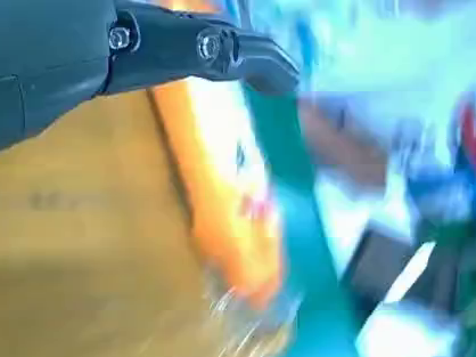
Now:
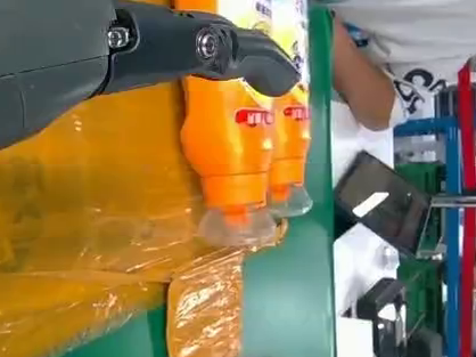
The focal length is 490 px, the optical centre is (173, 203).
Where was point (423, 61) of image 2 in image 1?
[403, 119]
